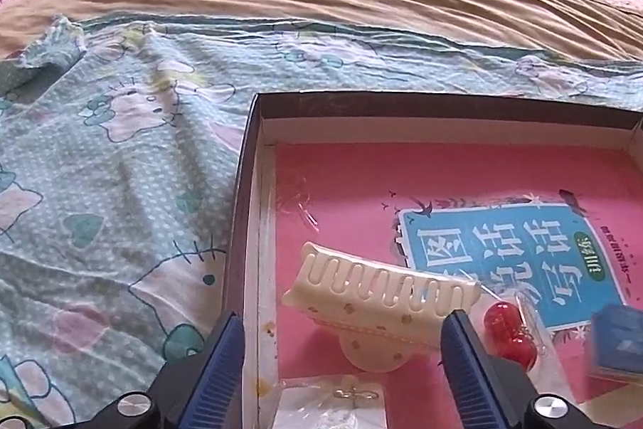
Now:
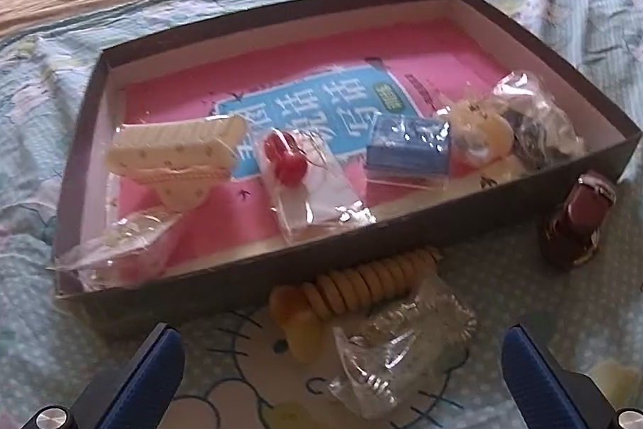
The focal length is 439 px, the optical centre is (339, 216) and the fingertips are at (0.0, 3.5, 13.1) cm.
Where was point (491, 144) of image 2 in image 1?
out of view
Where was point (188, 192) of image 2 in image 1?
[384, 354]
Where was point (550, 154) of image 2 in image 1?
out of view
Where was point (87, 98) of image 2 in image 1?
[242, 164]
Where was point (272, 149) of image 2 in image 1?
[502, 329]
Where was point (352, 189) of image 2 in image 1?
[568, 383]
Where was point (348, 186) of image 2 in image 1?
[565, 379]
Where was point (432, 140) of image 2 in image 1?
out of view
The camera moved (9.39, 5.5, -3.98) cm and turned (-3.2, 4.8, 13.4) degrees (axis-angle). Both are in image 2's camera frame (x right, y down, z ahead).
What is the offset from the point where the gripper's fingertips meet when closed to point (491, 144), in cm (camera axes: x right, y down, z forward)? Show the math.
Same point in image 1: out of view, so can't triangulate
Depth ≈ 22.2 cm
Right of the camera ≈ 8.1 cm
Down from the camera ≈ -3.8 cm
Offset = (right, down, depth) − fingertips = (8.1, -3.8, 22.2) − (0.0, 3.5, 13.1) = (8.1, -7.3, 9.1) cm
Between the fingers? no
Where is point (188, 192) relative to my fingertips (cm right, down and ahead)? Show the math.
Same point in image 1: (384, 354)
Lens distortion: small
With the camera's turn undone = (384, 354) rotated by (3.2, -4.8, -13.4) degrees = (374, 317)
Disparity in x = 374 − 188 = 186 px
Pixels from centre = 374 − 339 = 35 px
Depth = (focal length × move right − pixels from centre × move ahead) / disparity = (439 × 9.39 − 35 × (-3.98)) / 186 = (4122.21 − (-139.3)) / 186 = 4261.51 / 186 = 22.9 cm
Right of the camera ≈ -8.3 cm
Down from the camera ≈ -1.3 cm
Offset = (right, down, depth) − fingertips = (-8.3, -1.3, 22.9) − (0.0, 3.5, 13.1) = (-8.3, -4.8, 9.8) cm
Between the fingers? no
